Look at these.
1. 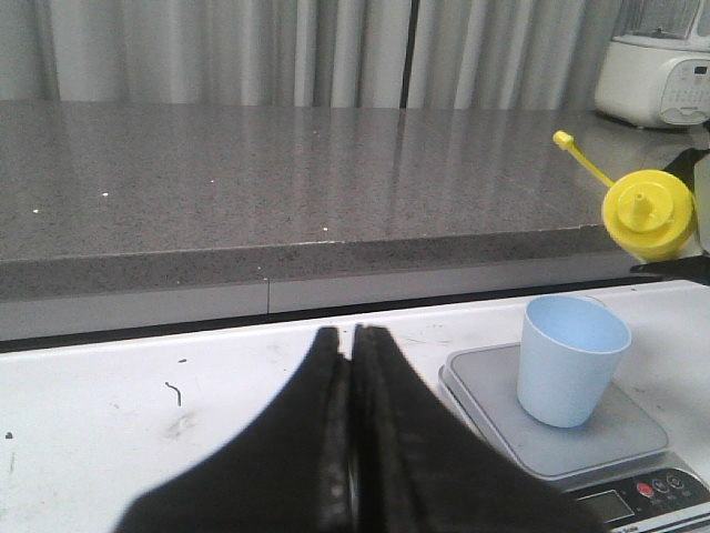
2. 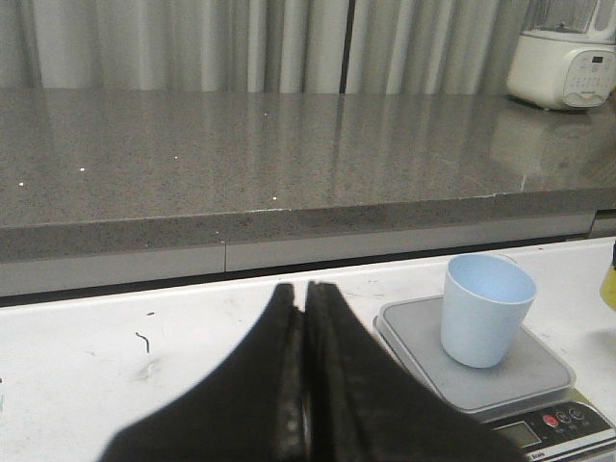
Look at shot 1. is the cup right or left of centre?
right

